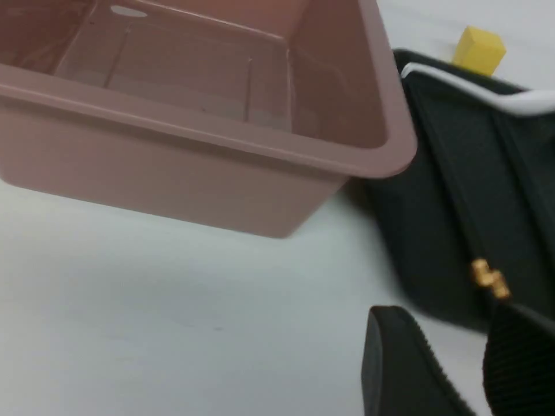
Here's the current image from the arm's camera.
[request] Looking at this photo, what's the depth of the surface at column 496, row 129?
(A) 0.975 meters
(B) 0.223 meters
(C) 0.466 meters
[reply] (C) 0.466 meters
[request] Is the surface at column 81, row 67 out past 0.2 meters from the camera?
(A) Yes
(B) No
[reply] (A) Yes
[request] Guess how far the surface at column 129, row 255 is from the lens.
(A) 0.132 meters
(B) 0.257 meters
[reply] (B) 0.257 meters
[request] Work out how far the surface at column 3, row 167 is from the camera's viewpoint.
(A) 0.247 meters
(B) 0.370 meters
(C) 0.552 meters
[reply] (A) 0.247 meters
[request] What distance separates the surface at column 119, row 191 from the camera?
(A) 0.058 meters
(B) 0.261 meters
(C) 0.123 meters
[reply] (B) 0.261 meters
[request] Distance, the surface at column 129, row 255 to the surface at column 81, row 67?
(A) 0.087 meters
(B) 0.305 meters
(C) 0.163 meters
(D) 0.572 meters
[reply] (C) 0.163 meters
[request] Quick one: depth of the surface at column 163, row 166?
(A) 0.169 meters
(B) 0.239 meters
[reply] (B) 0.239 meters
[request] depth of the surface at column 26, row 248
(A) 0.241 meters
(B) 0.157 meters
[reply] (A) 0.241 meters
